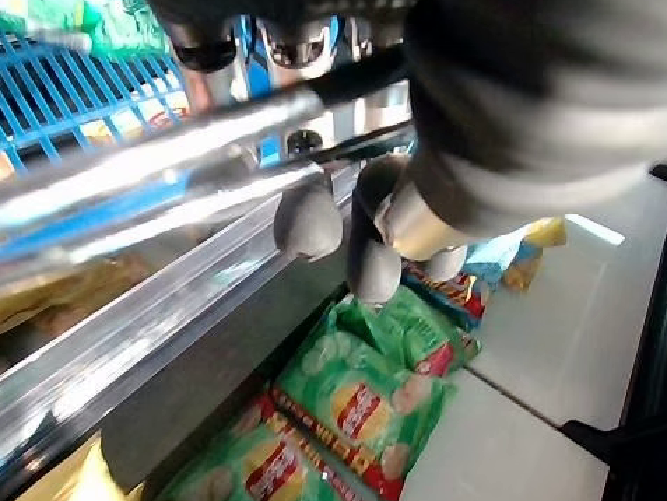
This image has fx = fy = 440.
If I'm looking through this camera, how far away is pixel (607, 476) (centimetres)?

50.4 cm

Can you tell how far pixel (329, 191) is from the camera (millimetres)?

125 mm

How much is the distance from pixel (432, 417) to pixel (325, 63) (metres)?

0.443 m

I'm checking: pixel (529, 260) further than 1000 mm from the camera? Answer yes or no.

no

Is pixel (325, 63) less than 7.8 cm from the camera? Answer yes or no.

no

